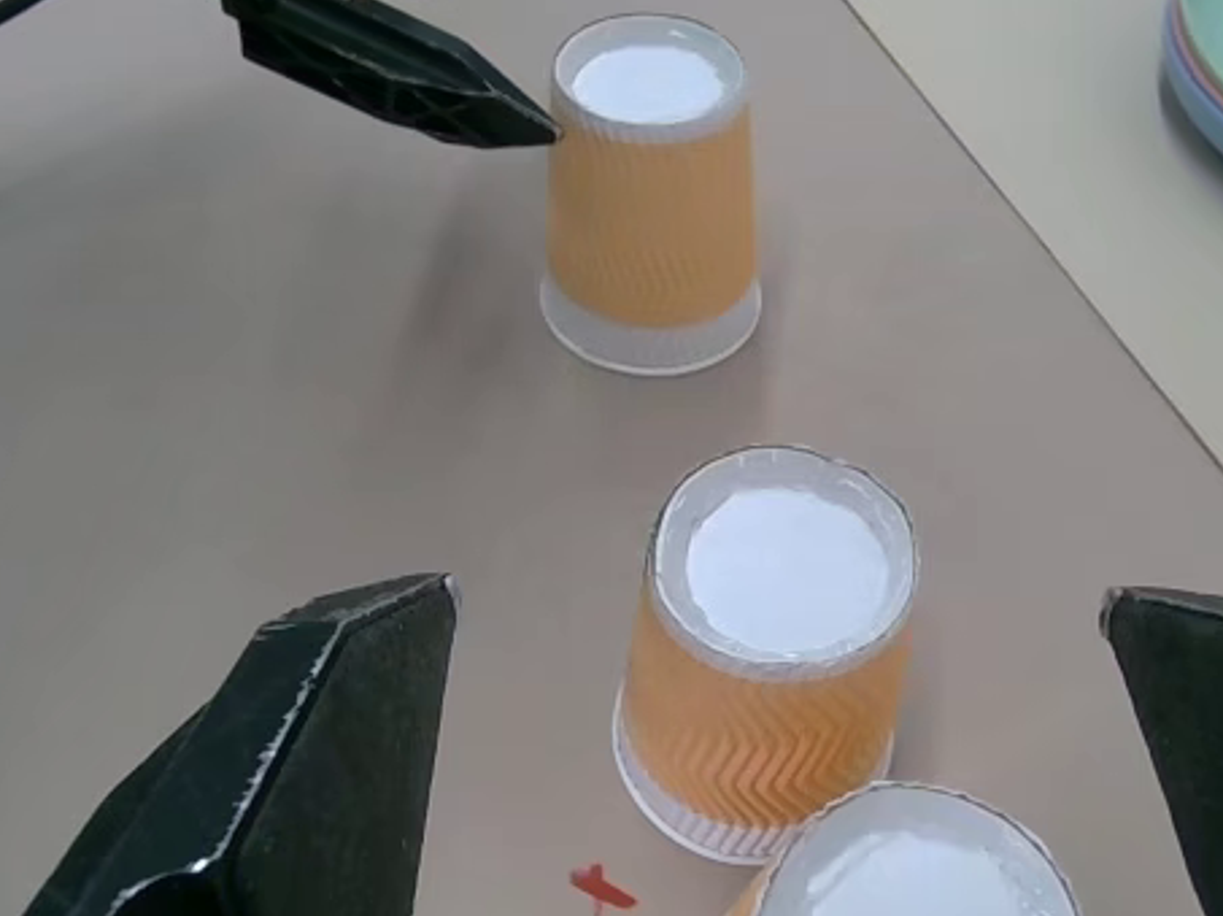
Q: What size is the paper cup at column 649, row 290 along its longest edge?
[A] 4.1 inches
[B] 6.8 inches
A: A
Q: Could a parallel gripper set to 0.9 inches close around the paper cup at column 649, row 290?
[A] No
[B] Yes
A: A
